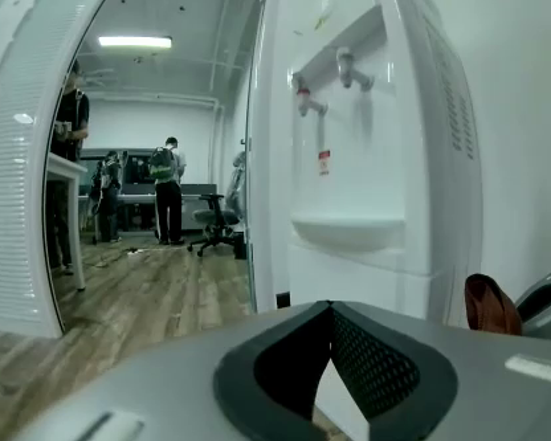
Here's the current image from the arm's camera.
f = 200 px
**Tell me whether the office chair @ column 217, row 224 is closer to the camera than the point at column 327, row 272.
A. No B. Yes**
A. No

**Compute the depth of the point at column 217, row 49 in camera coordinates.
A. 4.312 m B. 2.742 m**
B. 2.742 m

**Quick one: the point at column 277, row 139 or the point at column 387, row 155, which is farther out from the camera?
A. the point at column 387, row 155 B. the point at column 277, row 139**
B. the point at column 277, row 139

**Need to know if the point at column 398, row 85 is further from the camera than the point at column 171, row 313.
A. Yes B. No**
B. No

**How far does the camera sit from the point at column 360, row 49?
A. 0.116 m B. 0.227 m**
B. 0.227 m

**Say how far the point at column 217, row 49 is from the office chair @ column 217, row 224.
A. 1.417 m B. 2.855 m C. 2.011 m D. 0.998 m**
B. 2.855 m

